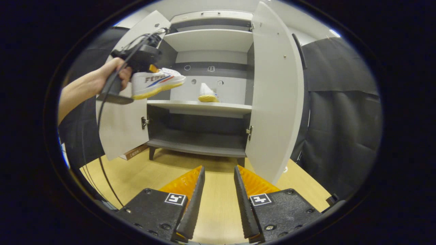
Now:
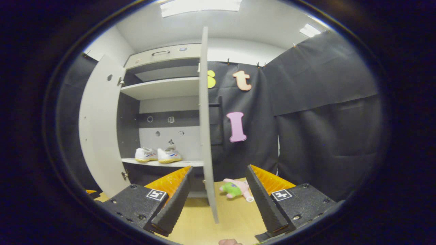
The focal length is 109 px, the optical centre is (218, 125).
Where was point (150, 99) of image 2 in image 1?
[190, 51]
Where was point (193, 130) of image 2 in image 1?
[234, 81]
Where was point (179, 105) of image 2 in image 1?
[222, 57]
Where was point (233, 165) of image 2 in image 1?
hidden
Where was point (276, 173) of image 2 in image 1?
[299, 153]
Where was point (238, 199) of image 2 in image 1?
hidden
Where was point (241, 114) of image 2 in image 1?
hidden
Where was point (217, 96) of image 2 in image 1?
hidden
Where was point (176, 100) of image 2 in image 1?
[219, 53]
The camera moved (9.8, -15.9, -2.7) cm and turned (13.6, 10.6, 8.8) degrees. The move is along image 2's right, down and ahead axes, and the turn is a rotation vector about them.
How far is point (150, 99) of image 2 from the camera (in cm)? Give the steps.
Same point in image 1: (190, 51)
Lens distortion: too large to triangulate
Depth ≈ 57.3 cm
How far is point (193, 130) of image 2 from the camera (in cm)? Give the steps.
Same point in image 1: (234, 81)
Lens distortion: too large to triangulate
Depth ≈ 63.3 cm
